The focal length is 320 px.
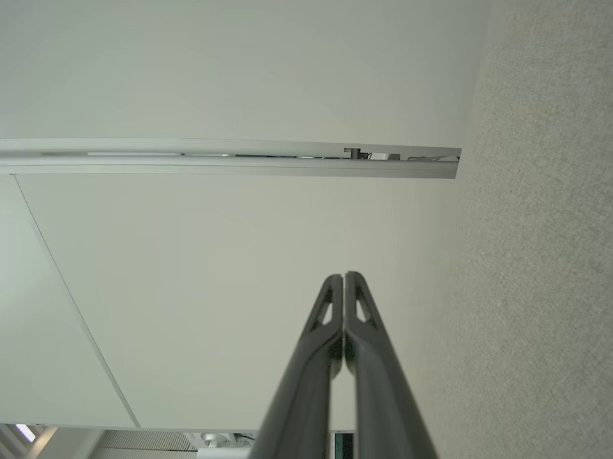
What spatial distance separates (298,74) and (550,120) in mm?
523

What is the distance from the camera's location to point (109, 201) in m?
0.783

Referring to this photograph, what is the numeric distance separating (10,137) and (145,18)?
423 millimetres

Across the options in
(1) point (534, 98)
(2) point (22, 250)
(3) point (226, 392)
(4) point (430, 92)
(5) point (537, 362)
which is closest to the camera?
(5) point (537, 362)

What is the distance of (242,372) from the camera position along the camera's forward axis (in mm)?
961

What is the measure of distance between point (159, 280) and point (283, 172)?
1.463 ft

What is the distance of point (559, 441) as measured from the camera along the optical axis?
0.527 feet

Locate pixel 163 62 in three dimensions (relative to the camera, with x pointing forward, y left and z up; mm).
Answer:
(655, 272, 320)

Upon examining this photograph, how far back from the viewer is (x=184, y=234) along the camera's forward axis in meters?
0.796

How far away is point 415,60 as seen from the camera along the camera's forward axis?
1.966ft

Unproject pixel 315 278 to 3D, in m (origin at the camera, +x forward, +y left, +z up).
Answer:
(0.805, -0.021, -0.128)

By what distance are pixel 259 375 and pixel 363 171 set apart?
69.4 cm

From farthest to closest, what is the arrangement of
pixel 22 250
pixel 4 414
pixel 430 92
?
pixel 4 414 → pixel 22 250 → pixel 430 92

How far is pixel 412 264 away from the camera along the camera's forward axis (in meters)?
0.763

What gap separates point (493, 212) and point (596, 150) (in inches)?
4.50

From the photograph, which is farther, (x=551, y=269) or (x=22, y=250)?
(x=22, y=250)

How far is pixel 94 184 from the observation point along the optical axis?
0.771m

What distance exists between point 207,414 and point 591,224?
3.940 ft

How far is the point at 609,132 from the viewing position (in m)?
0.147

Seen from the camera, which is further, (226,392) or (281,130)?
(226,392)

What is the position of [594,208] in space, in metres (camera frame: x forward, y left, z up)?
(0.153, -0.155, 0.012)

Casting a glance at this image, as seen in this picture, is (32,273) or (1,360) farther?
(1,360)

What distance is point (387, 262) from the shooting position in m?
0.769
